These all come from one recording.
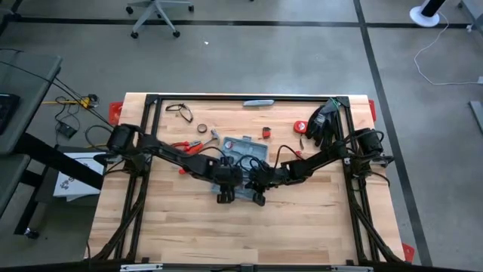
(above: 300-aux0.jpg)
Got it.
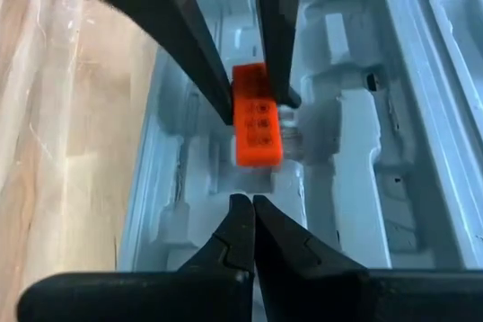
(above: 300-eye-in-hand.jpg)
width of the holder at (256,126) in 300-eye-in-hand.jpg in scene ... 17 mm
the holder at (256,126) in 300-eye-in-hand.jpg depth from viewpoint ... 113 mm
